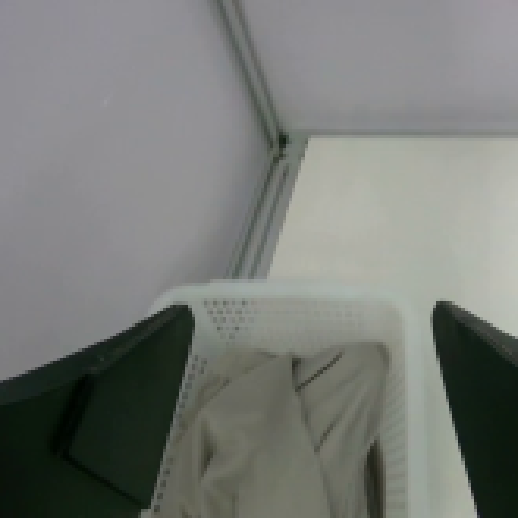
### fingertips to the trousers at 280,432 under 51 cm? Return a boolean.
True

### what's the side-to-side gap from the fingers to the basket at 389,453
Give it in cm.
6.6 to the right

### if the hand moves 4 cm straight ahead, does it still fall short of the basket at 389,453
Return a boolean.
False

